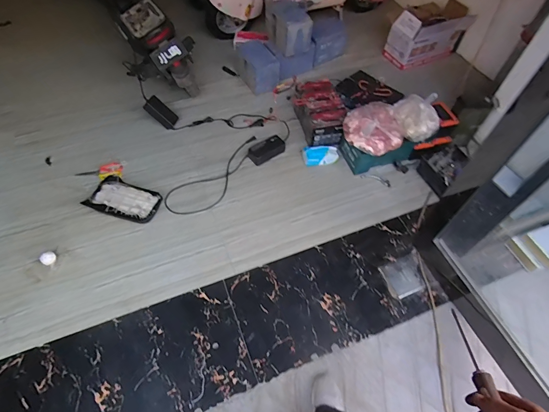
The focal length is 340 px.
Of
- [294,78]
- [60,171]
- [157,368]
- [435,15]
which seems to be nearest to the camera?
[157,368]

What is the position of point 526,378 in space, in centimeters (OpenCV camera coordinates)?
(81.8, 56.1, 110.2)

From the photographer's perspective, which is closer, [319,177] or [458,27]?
[319,177]

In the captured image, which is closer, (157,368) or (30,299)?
(157,368)

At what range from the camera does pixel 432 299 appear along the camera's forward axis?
1.272 meters

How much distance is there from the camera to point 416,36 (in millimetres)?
2002

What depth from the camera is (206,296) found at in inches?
48.23

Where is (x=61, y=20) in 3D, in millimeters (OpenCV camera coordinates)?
(-1217, -1057, 1940)

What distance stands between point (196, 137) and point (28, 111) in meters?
0.861

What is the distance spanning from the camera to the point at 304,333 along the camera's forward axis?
1.174m

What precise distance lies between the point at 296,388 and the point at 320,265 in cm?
44.4

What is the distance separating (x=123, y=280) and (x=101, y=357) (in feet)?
0.860

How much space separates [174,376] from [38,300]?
56.9 cm

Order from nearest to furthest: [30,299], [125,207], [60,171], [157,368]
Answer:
1. [157,368]
2. [30,299]
3. [125,207]
4. [60,171]

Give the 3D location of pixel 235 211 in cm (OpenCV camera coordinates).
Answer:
(-16.7, 2.2, 144.4)

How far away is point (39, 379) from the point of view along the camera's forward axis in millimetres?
1043

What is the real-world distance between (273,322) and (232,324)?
14.1cm

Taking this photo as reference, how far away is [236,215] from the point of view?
56.23 inches

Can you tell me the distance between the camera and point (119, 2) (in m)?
1.554

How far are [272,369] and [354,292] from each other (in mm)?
408

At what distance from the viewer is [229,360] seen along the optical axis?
111.5 centimetres

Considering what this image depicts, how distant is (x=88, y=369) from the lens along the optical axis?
1.071 meters

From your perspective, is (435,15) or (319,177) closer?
(319,177)
